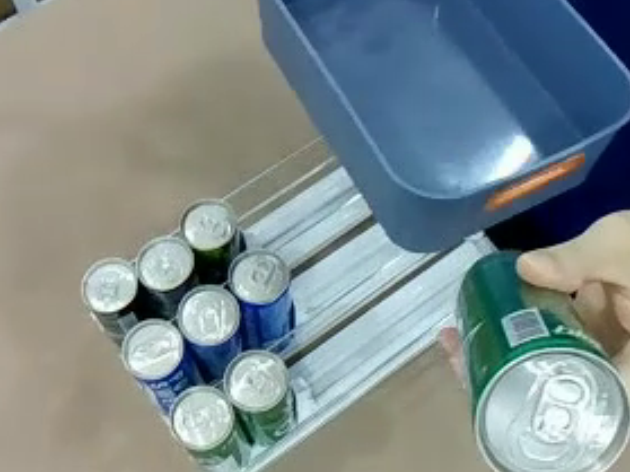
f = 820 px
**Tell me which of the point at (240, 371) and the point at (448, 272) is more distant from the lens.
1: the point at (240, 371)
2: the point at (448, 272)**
2: the point at (448, 272)

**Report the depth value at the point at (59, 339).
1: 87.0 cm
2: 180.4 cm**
1: 87.0 cm

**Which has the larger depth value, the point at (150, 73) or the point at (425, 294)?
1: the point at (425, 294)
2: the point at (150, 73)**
2: the point at (150, 73)

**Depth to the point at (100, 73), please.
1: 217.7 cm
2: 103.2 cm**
2: 103.2 cm

